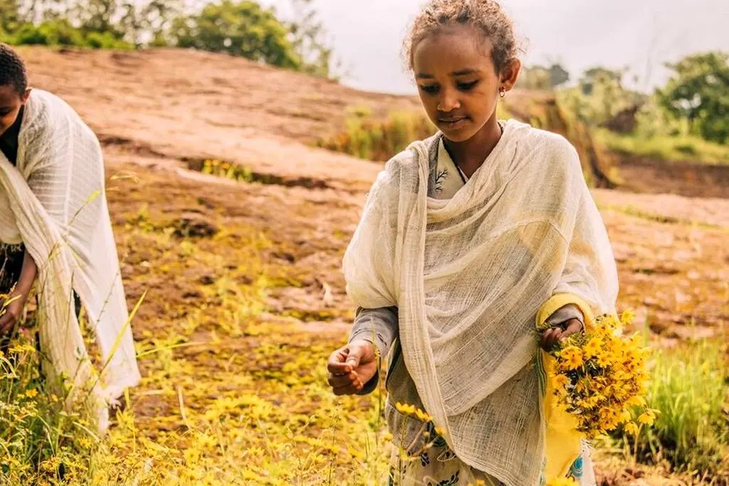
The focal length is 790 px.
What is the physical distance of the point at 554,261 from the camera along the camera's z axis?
2.02m

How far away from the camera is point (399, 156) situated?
2.15 m

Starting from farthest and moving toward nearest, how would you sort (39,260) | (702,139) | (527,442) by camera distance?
(702,139) > (39,260) > (527,442)

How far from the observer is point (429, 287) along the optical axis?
6.72 feet

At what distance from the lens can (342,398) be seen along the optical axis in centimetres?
374

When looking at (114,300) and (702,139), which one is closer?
(114,300)

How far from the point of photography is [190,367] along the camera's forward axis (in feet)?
12.7

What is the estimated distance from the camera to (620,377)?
174 cm

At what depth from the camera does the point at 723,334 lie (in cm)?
422

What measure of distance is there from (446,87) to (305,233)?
3782 millimetres

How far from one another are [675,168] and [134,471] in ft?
57.5

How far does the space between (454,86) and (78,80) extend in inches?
325

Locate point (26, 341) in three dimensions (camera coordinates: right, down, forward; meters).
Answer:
(-1.31, 0.38, 3.10)

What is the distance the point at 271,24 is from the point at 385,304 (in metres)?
18.6

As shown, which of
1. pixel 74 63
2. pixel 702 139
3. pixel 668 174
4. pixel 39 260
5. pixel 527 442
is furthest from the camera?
pixel 702 139

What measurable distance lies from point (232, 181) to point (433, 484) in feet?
15.0

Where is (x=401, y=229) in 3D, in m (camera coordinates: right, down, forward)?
(0.10, -0.04, 2.06)

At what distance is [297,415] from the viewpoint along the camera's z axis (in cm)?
357

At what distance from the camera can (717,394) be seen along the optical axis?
3.52 m

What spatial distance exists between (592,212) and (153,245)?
3.49 meters

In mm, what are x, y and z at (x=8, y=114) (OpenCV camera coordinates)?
(-1298, -470, 2936)

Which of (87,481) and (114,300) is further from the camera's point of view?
(114,300)

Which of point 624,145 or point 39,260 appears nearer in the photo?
point 39,260
